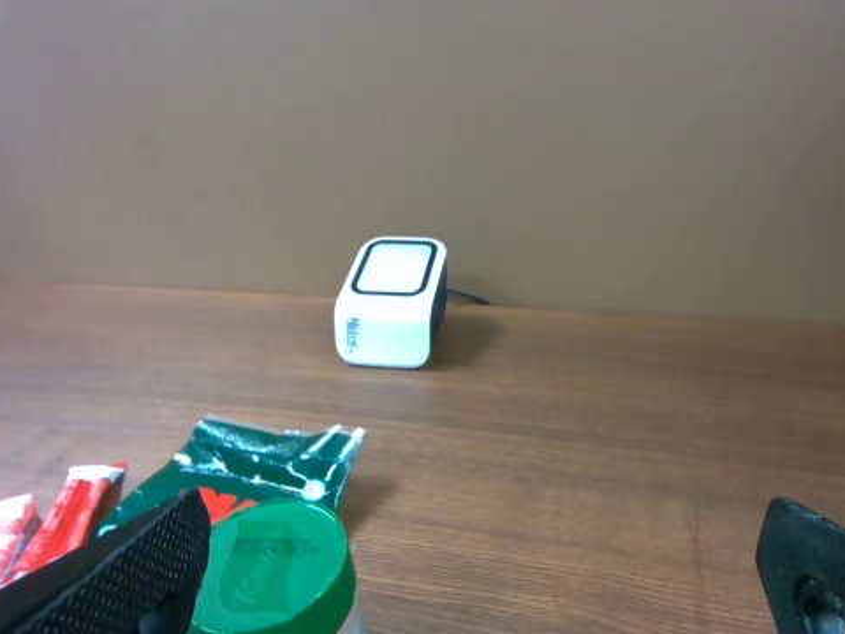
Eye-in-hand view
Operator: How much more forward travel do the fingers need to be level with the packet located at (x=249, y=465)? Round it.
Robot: 0.23 m
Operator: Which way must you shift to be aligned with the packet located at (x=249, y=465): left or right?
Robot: left
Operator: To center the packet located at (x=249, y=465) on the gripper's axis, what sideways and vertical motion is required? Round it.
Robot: left: 0.16 m and down: 0.18 m
